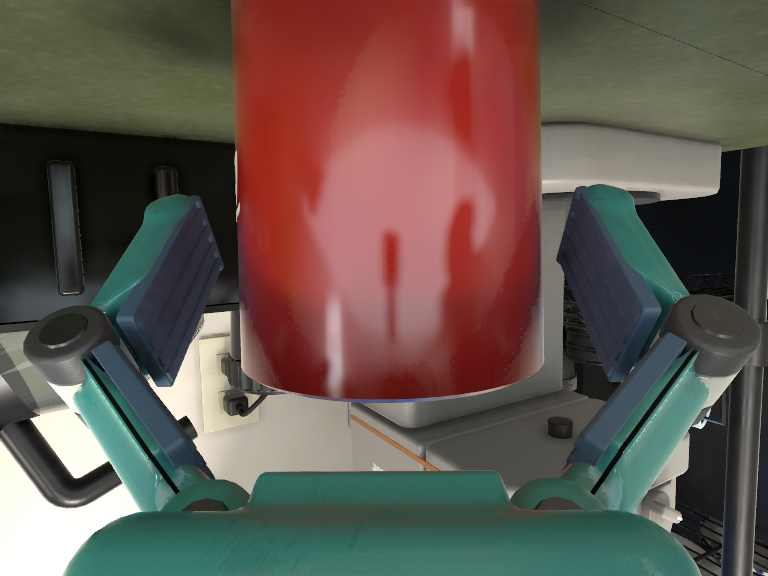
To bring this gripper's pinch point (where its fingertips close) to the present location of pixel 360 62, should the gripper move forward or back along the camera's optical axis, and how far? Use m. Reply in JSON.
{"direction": "back", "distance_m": 0.042}

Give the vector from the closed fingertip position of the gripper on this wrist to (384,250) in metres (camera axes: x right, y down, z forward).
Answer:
(-0.001, 0.010, -0.039)

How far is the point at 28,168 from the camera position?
0.25m

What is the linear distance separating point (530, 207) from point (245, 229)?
65 millimetres

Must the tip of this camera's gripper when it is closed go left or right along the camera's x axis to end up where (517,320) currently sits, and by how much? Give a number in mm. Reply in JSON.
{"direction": "right", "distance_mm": 28}

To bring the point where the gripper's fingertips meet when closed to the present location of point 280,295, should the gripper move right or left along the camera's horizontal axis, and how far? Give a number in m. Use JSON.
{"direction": "left", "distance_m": 0.023}

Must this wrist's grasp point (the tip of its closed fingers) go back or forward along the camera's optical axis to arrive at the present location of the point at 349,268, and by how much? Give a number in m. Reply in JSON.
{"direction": "back", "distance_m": 0.038}

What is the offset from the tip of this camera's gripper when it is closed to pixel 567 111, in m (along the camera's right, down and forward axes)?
(0.095, -0.075, 0.120)

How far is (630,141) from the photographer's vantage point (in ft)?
0.96

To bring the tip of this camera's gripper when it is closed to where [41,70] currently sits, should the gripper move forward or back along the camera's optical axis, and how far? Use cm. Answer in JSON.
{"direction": "forward", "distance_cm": 4.3}

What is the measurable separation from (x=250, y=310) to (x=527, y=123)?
0.247 feet

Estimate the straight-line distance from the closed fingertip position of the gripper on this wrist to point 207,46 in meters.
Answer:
0.09

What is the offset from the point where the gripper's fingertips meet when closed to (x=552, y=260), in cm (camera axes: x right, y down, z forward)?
(16.6, -1.0, 35.1)

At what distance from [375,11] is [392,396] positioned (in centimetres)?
7.4

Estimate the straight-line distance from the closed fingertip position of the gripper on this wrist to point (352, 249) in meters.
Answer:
0.04

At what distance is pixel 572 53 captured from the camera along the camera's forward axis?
0.17 m

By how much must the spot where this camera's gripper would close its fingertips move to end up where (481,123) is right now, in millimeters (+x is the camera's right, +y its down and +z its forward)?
(19, -16, -37)

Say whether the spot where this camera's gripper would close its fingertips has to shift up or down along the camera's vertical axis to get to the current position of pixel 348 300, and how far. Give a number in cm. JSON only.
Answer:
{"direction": "down", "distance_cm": 2.0}

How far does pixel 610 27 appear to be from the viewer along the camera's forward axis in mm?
153

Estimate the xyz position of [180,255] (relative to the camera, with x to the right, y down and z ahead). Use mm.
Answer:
(-48, -8, 116)
